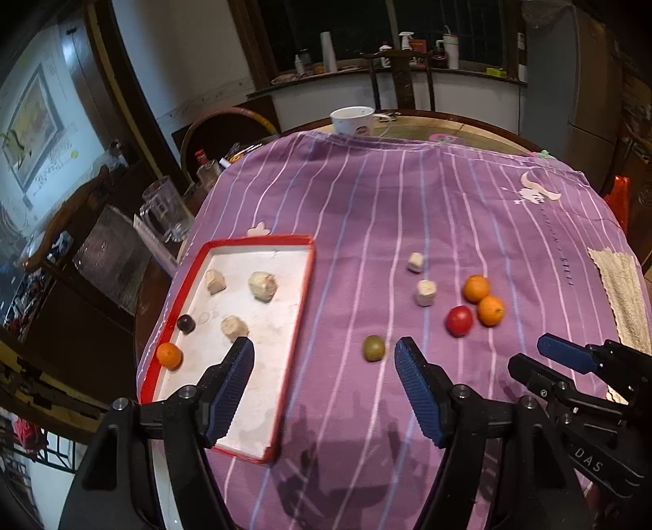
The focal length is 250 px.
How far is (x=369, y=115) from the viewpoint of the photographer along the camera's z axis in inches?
18.47

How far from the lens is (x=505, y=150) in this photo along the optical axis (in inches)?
19.02

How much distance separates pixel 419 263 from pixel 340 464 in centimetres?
25.2

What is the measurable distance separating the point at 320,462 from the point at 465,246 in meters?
0.335

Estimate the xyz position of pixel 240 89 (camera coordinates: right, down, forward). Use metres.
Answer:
(-0.543, -1.191, 1.212)

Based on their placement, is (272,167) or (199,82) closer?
(272,167)

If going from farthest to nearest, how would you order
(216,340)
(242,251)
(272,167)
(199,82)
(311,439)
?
(199,82) > (272,167) > (242,251) > (216,340) > (311,439)

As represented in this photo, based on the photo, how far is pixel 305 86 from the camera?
1.220 meters

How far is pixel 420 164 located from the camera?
0.456 metres

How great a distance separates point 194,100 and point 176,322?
1688 millimetres

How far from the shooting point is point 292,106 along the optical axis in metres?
1.324

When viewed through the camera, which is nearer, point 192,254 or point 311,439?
point 311,439

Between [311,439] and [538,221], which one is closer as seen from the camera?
[311,439]

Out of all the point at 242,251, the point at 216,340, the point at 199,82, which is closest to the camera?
the point at 216,340

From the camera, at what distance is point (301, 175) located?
483 mm

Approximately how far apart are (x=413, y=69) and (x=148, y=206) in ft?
5.076

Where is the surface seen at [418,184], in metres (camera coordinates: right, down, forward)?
(0.176, -0.172, 0.430)

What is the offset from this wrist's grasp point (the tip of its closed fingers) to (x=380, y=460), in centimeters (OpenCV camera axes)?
(5.4, 14.4, 6.1)

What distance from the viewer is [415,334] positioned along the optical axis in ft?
0.871

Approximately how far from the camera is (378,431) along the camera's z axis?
0.690ft

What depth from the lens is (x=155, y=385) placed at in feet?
0.884

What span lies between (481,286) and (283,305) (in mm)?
253

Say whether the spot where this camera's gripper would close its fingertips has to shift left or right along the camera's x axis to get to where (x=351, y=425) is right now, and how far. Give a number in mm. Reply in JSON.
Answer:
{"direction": "right", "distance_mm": 26}

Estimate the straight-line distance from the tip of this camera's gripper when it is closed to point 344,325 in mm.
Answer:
164

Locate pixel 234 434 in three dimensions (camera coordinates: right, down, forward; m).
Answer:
(-0.102, 0.178, 0.228)

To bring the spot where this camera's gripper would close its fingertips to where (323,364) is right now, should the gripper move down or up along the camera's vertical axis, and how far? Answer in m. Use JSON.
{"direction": "down", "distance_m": 0.064}

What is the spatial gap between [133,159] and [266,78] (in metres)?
0.938
